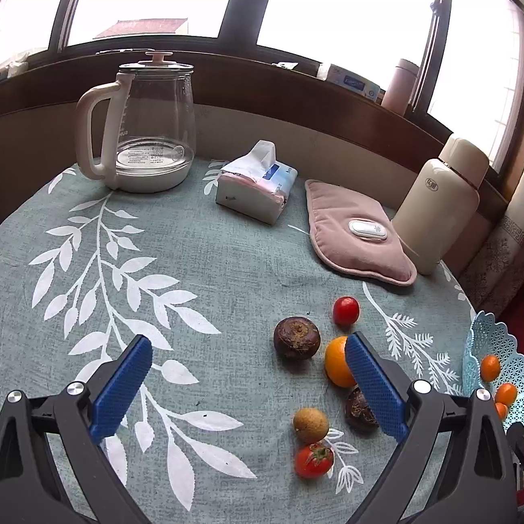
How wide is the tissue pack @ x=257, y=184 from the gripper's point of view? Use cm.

9.9

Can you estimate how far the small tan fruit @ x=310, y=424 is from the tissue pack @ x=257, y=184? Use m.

0.278

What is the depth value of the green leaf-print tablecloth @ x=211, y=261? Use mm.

256

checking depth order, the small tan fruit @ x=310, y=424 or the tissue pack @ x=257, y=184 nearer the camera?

small tan fruit

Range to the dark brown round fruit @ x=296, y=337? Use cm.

19.3

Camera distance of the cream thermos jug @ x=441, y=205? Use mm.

295

